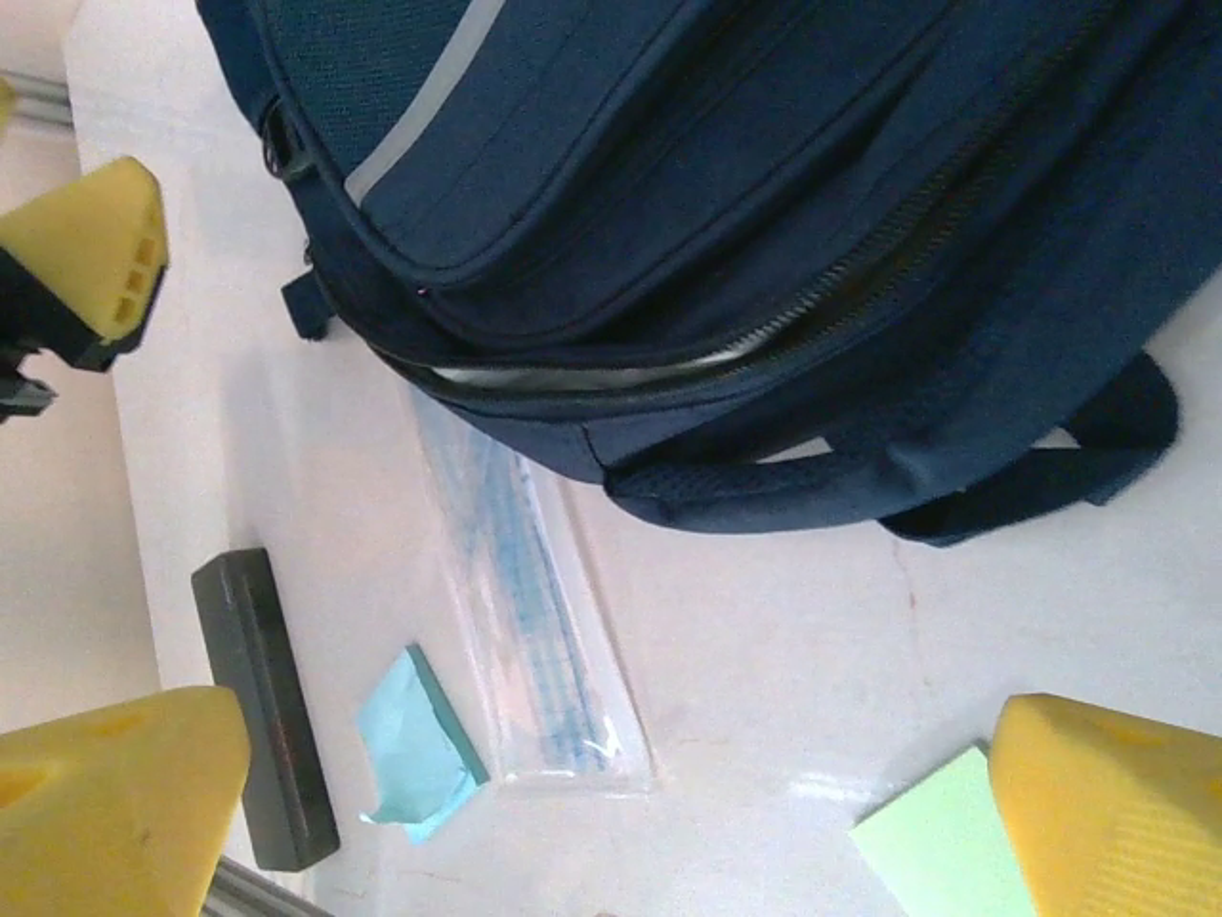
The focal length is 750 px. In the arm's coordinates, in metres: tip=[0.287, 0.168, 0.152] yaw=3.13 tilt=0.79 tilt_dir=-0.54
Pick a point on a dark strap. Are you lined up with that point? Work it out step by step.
Dark strap: pixel (1127, 425)
Going straight down, the gripper lands at: (960, 547)
Offset right in the image ≈ 0.037 m
Offset up in the image ≈ 0.034 m
Image right, in the arm's axes = (cos(yaw), sin(yaw)) = (cos(3.13), sin(3.13)) = (-1.000, 0.012)
Image up, in the arm's axes = (-sin(yaw), cos(yaw)) = (-0.012, -1.000)
Move = offset right × image right + offset up × image up = 0.037 × (-1.000, 0.012) + 0.034 × (-0.012, -1.000) = (-0.037, -0.034) m
New position = tip + move = (0.287, 0.168) + (-0.037, -0.034) = (0.250, 0.134) m
Distance to move = √((-0.037)² + (-0.034)²) = 0.050 m
Lined up (within 0.02 m)? 0.050 ≥ 0.02, so no
